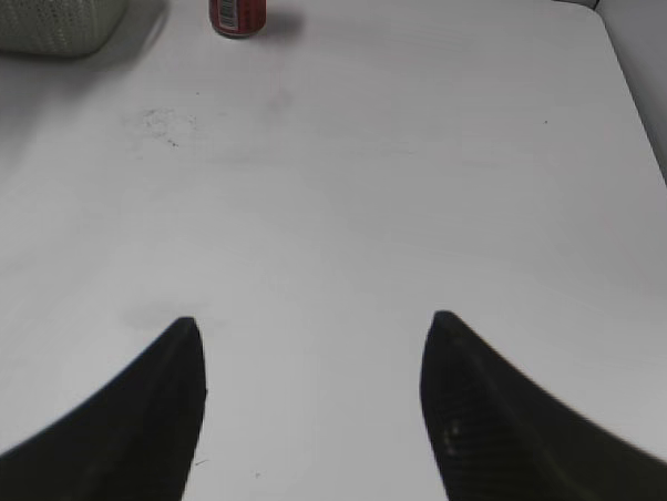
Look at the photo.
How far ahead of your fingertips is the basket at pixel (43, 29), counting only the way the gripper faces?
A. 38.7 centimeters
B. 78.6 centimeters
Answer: A
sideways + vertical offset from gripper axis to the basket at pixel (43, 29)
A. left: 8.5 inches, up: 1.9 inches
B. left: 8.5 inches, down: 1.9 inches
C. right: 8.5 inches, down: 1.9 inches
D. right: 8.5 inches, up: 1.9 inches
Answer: A
